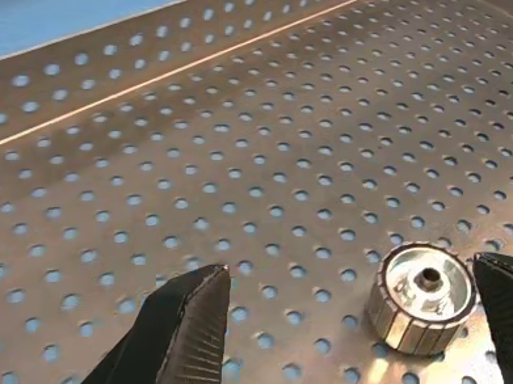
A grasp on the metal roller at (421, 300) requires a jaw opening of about 3 cm.
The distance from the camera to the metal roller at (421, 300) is 18 cm.
